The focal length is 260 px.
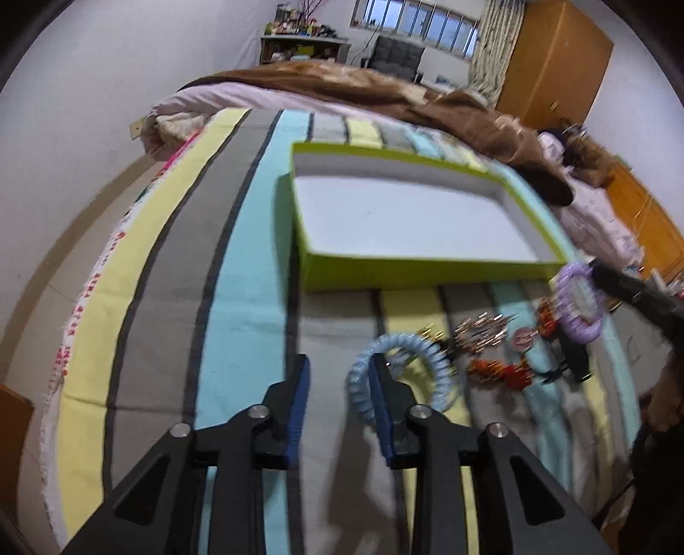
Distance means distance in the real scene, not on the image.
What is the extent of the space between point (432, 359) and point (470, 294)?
83mm

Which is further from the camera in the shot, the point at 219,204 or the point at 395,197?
the point at 395,197

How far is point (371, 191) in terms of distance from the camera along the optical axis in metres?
0.235

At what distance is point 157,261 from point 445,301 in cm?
20.3

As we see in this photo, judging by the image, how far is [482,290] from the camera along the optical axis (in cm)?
19.3

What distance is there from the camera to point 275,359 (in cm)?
13.1

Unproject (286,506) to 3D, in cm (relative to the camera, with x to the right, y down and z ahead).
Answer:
(-2.3, 9.7, 8.9)

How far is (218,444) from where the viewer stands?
64 millimetres

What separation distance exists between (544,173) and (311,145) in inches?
24.31

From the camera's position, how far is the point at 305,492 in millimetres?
95

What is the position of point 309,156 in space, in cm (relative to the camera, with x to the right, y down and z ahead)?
(-2.7, -13.2, 22.6)

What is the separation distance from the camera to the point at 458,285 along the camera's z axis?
18.9cm

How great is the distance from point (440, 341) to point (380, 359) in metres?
0.057

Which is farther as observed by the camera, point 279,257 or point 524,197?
point 524,197

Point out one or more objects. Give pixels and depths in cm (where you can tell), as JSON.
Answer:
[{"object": "striped sheet", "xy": [252, 273], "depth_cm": 15.8}, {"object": "blue coil bracelet", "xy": [432, 363]}]

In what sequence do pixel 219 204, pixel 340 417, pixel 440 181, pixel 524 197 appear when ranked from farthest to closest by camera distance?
pixel 524 197, pixel 440 181, pixel 219 204, pixel 340 417

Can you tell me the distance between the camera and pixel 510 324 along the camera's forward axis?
0.178 meters

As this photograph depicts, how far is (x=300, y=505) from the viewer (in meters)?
0.091
